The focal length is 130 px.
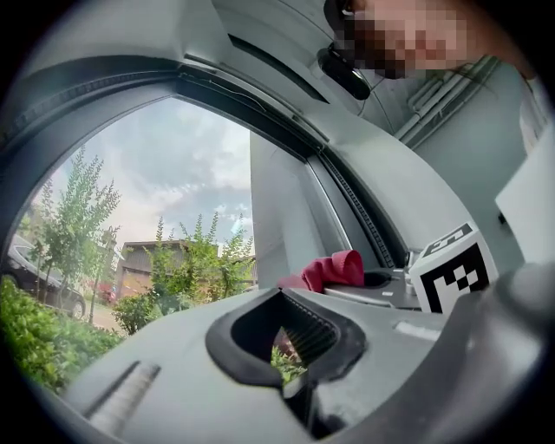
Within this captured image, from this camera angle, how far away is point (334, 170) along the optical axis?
1.594 ft

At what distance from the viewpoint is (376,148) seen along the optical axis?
40.6cm

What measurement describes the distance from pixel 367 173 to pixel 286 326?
1.804 ft

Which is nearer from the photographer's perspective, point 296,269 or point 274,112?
point 274,112

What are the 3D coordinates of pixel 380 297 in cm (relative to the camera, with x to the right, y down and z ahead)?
(9.7, 7.2, 9.5)

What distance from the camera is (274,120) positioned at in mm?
417

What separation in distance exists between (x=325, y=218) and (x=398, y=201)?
0.260 metres

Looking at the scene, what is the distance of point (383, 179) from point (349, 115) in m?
0.444

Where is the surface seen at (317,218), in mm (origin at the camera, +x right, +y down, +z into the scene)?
(161, -12, 521)

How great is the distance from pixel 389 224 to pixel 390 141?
12.77 inches

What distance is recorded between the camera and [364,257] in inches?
12.75

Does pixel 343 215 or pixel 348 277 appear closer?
pixel 348 277

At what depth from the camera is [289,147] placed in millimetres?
566

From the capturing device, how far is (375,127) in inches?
16.17

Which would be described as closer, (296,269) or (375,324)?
(375,324)

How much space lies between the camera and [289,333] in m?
0.088

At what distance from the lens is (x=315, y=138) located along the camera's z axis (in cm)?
54.0

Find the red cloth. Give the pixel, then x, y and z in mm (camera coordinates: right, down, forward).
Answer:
[334, 269], at (75, 64, 163)
